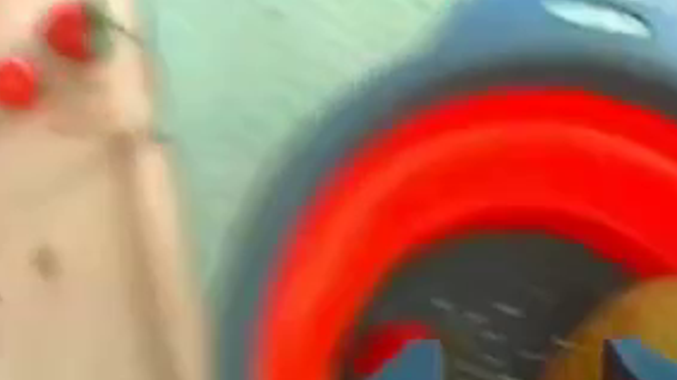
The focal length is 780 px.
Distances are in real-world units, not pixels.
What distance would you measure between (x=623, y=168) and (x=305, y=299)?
117mm

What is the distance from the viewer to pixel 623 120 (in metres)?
0.242

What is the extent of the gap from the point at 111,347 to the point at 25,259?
6.0 centimetres

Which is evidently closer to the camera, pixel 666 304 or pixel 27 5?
pixel 666 304

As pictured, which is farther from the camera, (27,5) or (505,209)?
(27,5)

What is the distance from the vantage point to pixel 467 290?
0.845 feet

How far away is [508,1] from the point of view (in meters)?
0.233

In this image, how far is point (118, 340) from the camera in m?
0.383

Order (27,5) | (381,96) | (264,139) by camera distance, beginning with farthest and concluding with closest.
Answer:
(27,5) > (264,139) > (381,96)

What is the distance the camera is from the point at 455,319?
253 millimetres

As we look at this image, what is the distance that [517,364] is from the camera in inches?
9.82

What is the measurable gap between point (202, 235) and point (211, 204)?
0.039 ft

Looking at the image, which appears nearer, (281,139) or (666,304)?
(666,304)

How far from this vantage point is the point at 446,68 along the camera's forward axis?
21.8cm

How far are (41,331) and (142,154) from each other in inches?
4.10

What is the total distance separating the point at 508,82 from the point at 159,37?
13.7cm

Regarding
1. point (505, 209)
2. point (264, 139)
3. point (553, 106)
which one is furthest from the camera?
point (264, 139)

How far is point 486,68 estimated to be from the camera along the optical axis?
0.733 feet

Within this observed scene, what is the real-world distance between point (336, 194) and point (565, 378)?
0.090 meters

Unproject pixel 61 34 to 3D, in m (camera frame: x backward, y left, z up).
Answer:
(-0.440, 0.141, 0.079)

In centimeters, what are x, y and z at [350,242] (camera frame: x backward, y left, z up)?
(-22.3, -0.4, -1.5)

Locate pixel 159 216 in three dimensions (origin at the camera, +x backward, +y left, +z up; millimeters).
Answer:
(-417, 89, -14)

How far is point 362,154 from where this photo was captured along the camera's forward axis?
21.1 centimetres
